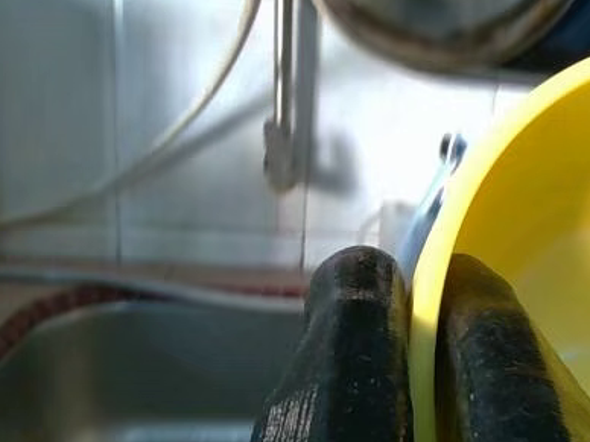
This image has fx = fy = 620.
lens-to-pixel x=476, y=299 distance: 7.2 cm
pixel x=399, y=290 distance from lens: 7.8 cm
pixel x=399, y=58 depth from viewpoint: 58.1 cm
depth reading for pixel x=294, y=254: 66.5 cm
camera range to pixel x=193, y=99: 62.2 cm
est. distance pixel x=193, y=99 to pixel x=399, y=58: 20.7 cm
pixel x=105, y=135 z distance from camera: 63.2 cm
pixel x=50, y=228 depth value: 65.4 cm
